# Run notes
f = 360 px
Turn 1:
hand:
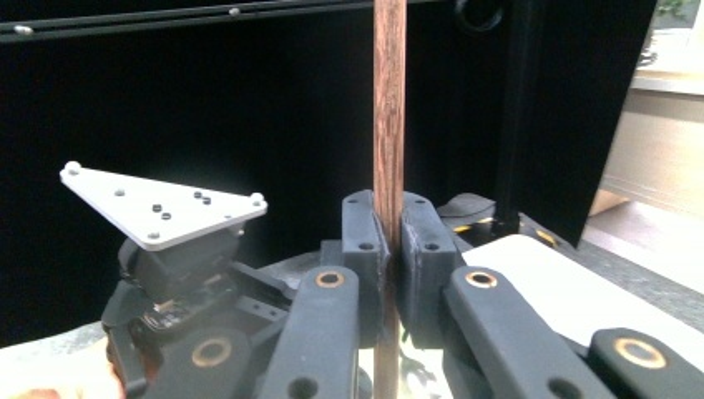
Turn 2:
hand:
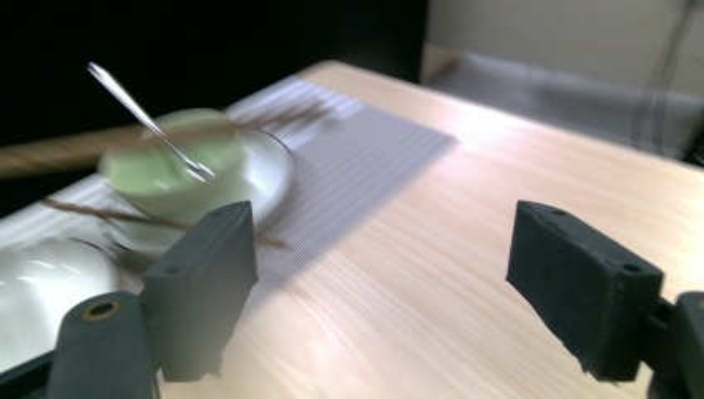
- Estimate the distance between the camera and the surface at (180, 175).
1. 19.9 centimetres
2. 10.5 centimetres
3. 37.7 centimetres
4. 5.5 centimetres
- 3
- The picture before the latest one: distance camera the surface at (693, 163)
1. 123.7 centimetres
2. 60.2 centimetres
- 1
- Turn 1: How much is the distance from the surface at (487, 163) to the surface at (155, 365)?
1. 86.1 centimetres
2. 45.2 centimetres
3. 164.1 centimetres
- 3
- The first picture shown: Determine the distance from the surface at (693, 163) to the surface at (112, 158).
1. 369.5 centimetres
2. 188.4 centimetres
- 2
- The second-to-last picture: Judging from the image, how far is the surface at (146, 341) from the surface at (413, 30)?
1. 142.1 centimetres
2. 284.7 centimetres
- 1
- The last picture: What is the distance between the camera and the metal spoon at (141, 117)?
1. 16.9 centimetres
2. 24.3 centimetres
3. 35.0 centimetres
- 3
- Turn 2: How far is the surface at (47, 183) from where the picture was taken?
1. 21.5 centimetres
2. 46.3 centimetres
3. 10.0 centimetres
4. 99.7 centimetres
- 4
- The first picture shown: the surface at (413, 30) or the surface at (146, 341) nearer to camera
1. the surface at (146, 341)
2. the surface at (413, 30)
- 1
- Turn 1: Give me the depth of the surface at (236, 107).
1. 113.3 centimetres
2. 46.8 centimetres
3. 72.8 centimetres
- 1
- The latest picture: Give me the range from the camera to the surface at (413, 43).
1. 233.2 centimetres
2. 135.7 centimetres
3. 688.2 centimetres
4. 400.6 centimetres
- 2
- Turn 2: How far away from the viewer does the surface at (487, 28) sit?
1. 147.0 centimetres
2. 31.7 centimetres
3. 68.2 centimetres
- 1
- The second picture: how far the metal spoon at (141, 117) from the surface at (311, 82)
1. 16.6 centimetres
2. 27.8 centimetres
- 2
